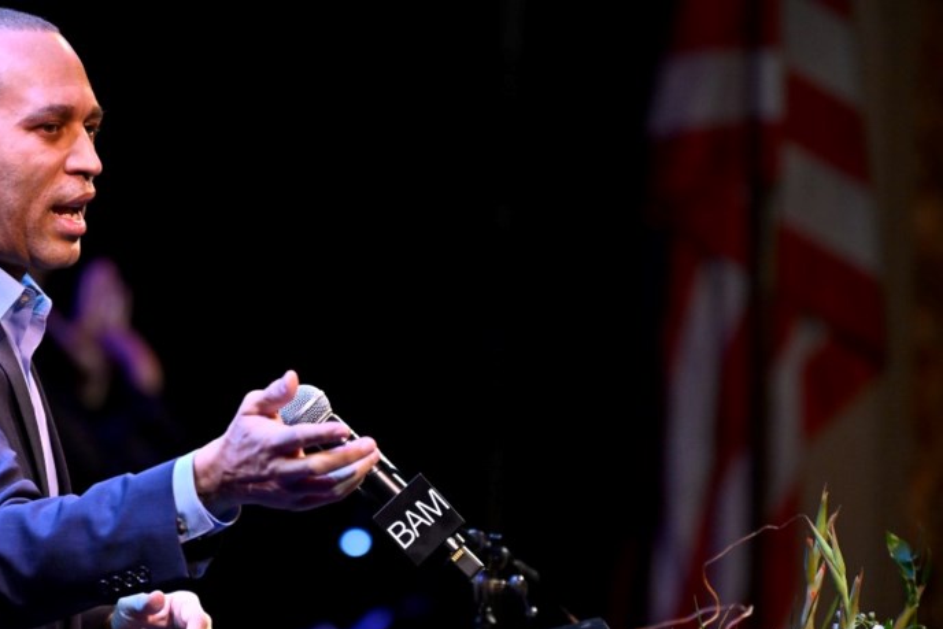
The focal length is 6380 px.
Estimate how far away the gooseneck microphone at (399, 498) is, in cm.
480.8
